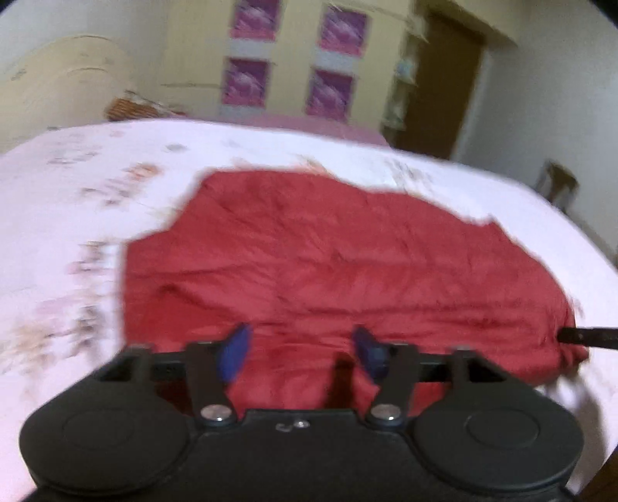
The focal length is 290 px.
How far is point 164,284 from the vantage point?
18.8 cm

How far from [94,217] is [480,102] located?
3713mm

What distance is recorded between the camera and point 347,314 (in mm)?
173

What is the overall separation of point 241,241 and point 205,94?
2556 mm

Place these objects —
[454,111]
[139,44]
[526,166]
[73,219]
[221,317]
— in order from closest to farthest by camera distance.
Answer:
[221,317], [73,219], [139,44], [526,166], [454,111]

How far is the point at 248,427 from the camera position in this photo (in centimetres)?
6.2

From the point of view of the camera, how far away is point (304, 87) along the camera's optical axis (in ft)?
7.14

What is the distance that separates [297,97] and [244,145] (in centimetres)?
207.5

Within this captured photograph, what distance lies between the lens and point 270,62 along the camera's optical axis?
2004 millimetres

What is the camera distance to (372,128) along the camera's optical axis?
2.46 metres

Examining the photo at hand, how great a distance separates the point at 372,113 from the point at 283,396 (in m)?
2.75

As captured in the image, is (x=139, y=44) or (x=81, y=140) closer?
(x=81, y=140)

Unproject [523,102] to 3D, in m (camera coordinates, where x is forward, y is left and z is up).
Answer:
(1.850, -2.170, 1.579)

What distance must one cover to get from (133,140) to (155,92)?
2.02 m

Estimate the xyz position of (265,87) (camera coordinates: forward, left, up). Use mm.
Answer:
(2157, 319, 1536)

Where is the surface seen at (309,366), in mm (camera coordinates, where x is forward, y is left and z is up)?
(138, -4, -51)

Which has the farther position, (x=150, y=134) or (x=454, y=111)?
(x=454, y=111)

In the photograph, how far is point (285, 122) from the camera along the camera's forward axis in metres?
1.84

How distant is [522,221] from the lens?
1.918ft

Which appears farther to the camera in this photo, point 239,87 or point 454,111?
point 454,111

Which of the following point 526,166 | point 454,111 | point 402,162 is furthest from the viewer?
point 454,111

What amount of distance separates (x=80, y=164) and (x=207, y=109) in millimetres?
2238

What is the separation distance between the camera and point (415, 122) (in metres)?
2.79
